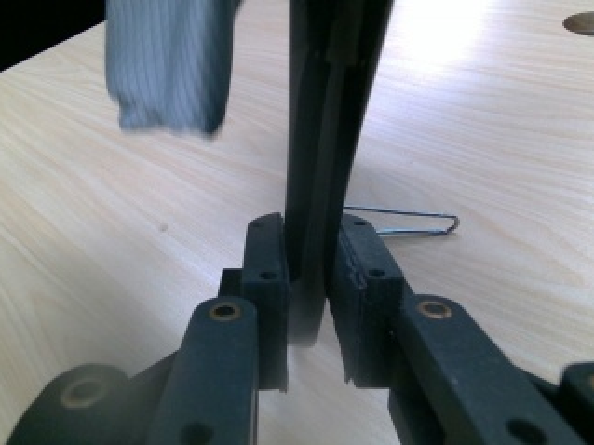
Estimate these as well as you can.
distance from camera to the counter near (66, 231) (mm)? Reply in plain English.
It's about 261 millimeters away.
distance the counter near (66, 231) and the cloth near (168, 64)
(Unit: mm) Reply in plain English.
Around 222 millimeters.
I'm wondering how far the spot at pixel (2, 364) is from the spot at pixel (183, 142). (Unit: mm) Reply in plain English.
The distance is about 190 millimeters.
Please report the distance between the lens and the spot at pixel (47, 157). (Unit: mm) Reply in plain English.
The camera is 327 millimeters from the spot at pixel (47, 157).
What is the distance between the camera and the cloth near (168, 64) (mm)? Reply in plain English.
I'd estimate 83 millimeters.
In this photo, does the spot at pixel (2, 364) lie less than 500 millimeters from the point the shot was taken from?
yes
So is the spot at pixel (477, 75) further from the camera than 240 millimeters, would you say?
yes
